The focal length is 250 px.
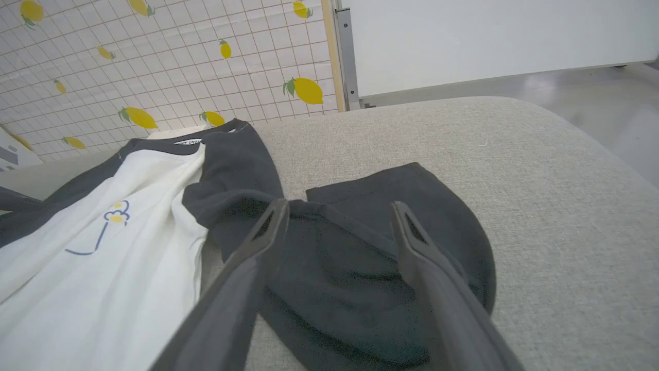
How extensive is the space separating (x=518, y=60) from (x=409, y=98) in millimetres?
362

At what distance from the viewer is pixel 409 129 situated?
0.873 ft

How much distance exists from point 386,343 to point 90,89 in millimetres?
1061

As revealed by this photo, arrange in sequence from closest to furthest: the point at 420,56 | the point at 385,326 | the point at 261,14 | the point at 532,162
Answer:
the point at 385,326, the point at 532,162, the point at 261,14, the point at 420,56

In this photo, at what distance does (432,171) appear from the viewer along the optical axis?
21.3 centimetres

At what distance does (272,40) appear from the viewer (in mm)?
655

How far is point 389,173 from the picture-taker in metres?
0.200

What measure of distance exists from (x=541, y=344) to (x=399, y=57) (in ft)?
2.853

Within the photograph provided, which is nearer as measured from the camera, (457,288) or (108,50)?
(457,288)

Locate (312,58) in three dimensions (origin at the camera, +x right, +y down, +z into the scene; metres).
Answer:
(-0.040, -0.340, 0.683)

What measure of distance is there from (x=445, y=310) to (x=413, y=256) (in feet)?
0.066

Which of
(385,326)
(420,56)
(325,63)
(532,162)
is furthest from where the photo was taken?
(420,56)

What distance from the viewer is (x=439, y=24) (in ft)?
2.475

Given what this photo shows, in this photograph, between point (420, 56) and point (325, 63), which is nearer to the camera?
point (325, 63)

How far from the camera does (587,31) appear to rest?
737 millimetres

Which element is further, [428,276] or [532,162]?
[532,162]

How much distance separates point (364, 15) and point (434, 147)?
2.272 ft

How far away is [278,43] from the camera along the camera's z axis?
66.0 centimetres

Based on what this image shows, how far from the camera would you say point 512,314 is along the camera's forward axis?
13.0cm

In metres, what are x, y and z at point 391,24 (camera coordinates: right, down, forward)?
(0.193, -0.485, 0.759)

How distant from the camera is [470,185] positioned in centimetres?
19.8

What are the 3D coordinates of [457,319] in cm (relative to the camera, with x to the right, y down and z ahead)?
(3.1, 3.3, 6.1)

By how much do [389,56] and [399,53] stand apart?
0.109ft
